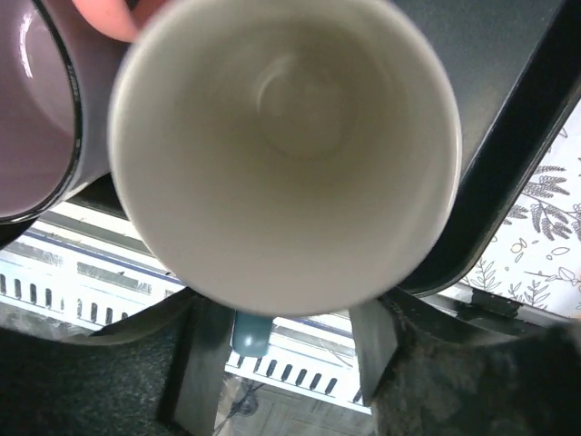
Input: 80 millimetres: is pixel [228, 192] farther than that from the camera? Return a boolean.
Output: true
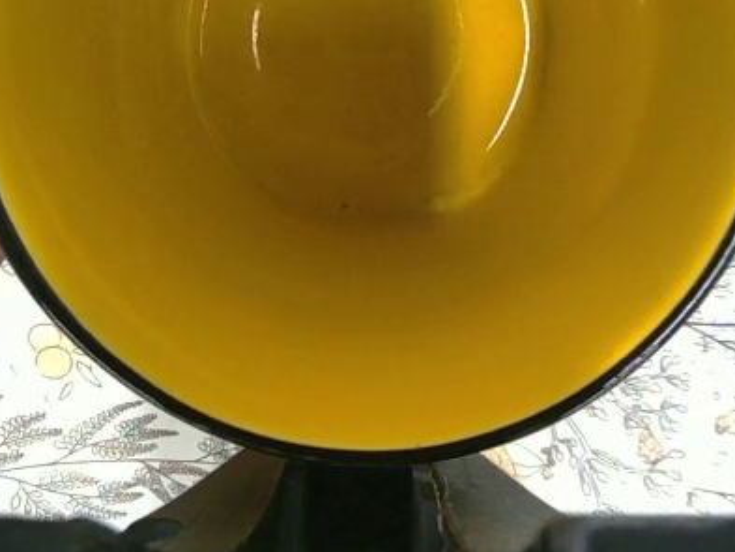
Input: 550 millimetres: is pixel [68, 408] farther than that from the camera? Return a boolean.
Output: false
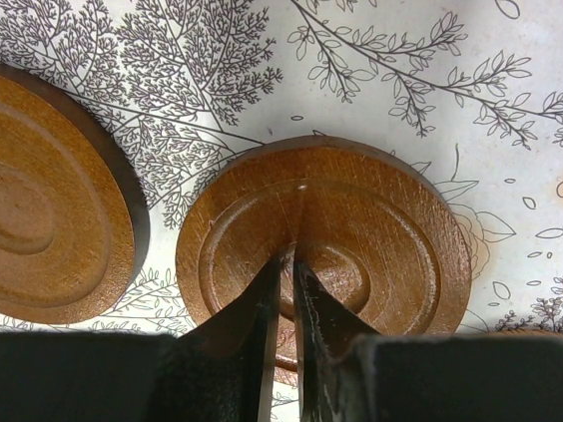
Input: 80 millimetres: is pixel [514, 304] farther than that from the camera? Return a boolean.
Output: true
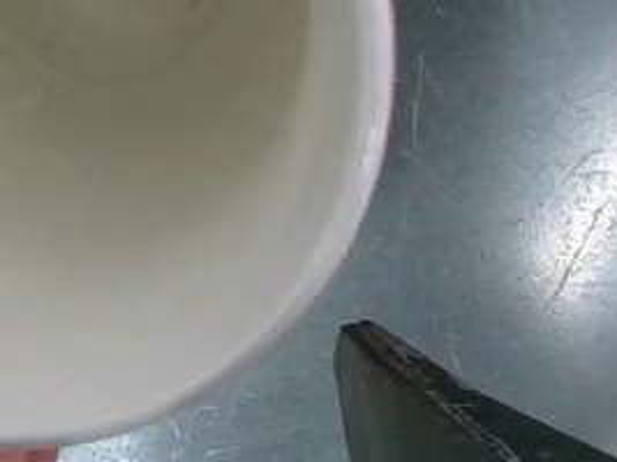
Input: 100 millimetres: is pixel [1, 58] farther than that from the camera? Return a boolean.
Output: true
